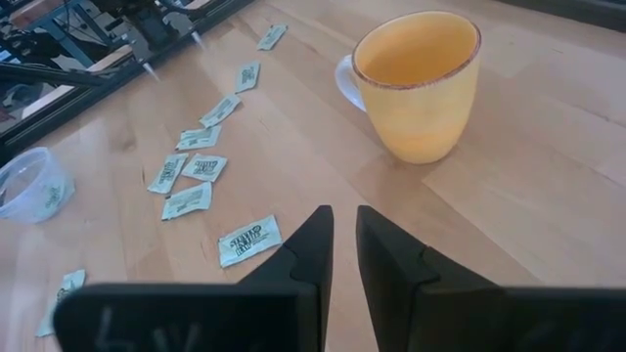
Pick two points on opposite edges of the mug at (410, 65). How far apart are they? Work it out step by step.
True size ≈ 10.1 cm
Edges: (374, 29), (466, 121)
Size in the image = √((466 − 374)² + (121 − 29)²) = 130 px
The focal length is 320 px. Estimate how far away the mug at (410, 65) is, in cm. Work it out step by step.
Depth = focal length × true size / size in the image = 320 × 10.1 / 130 = 24.9 cm
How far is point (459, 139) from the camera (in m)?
0.29
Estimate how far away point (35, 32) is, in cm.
146.8
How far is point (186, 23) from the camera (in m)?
0.60
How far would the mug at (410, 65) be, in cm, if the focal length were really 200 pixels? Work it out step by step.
Depth = focal length × true size / size in the image = 200 × 10.1 / 130 = 15.5 cm
